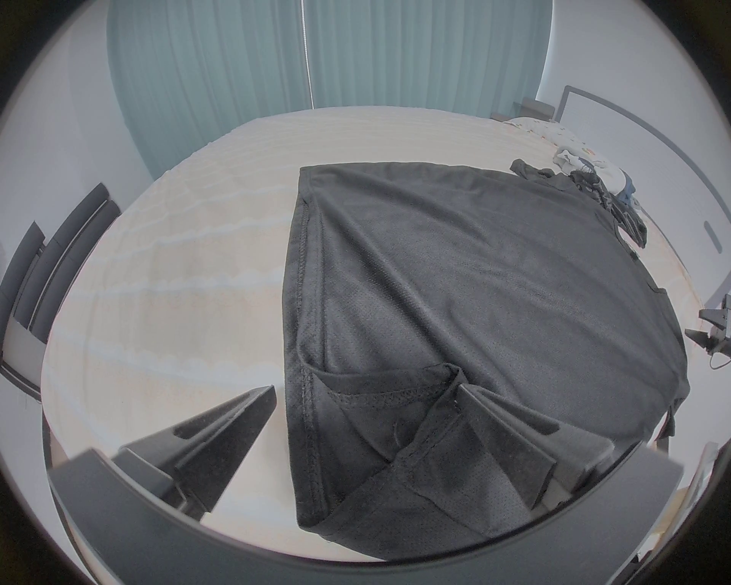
Can you tell how far the surface at (393, 261) is from the camera? The estimated depth of the surface at (393, 261) from the camera is 5.7 in.
Can you measure the surface at (504, 301) to the surface at (228, 394)? The Euclidean distance from the surface at (504, 301) to the surface at (228, 394) measures 7.7 in.
depth of the surface at (436, 361) Seen from the camera, the surface at (436, 361) lies at a depth of 4.1 in.
Distance, the surface at (346, 328) to the surface at (393, 261)? The surface at (346, 328) and the surface at (393, 261) are 2.4 in apart.
Let me know how far beyond the surface at (455, 357) the surface at (504, 301) sits along the viewing direction. Along the optical axis, the surface at (504, 301) is offset behind the surface at (455, 357) by 0.9 in.
